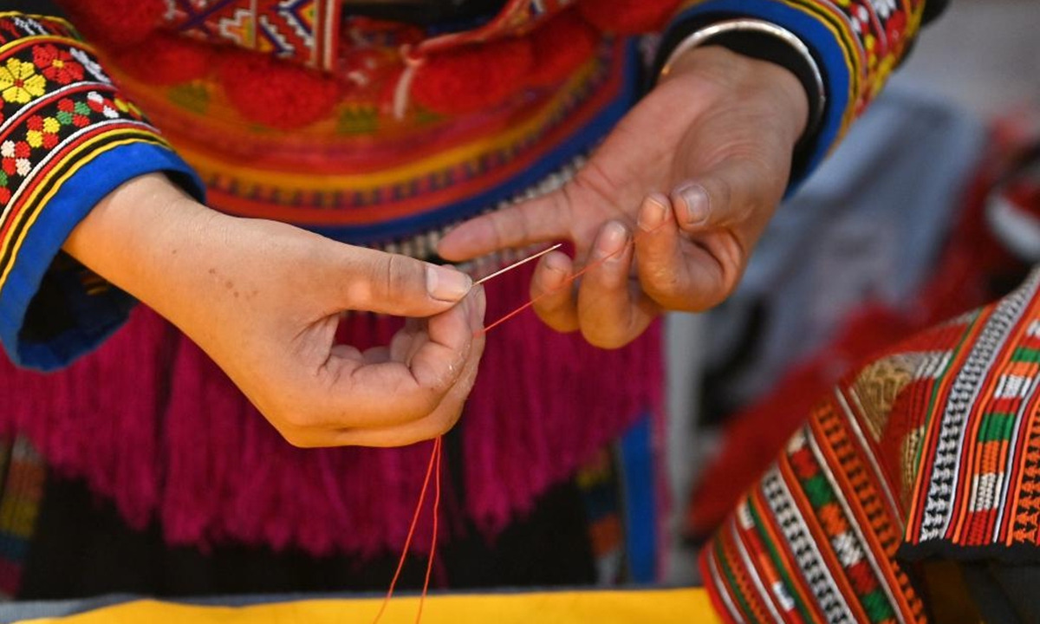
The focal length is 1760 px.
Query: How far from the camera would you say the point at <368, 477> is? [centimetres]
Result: 89.7 cm
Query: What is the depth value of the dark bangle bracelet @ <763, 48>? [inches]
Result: 31.8 in
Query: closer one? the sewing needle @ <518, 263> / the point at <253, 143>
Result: the sewing needle @ <518, 263>
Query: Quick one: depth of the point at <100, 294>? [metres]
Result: 0.742 m
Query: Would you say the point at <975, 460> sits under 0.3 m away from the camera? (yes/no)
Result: no
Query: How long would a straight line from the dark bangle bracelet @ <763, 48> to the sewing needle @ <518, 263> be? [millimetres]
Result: 169 mm
